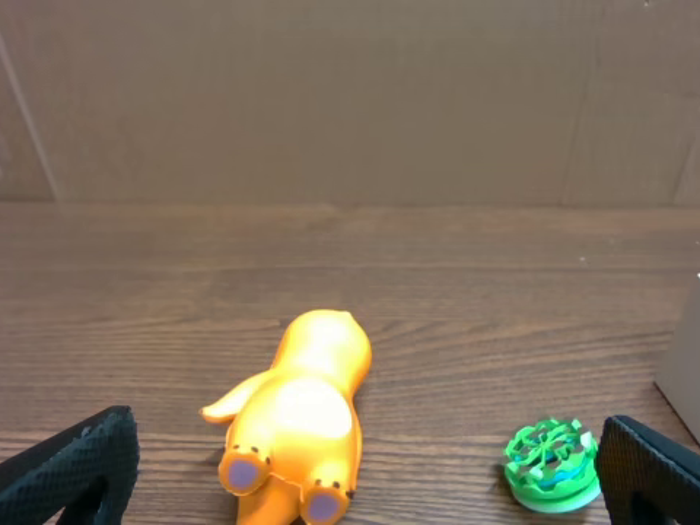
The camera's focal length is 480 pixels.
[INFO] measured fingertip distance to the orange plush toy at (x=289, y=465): 13 centimetres.
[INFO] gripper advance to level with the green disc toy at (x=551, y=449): 11 centimetres.
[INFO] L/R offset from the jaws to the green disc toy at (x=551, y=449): Right by 10 centimetres.
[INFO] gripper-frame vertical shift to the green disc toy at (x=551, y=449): Down by 12 centimetres.
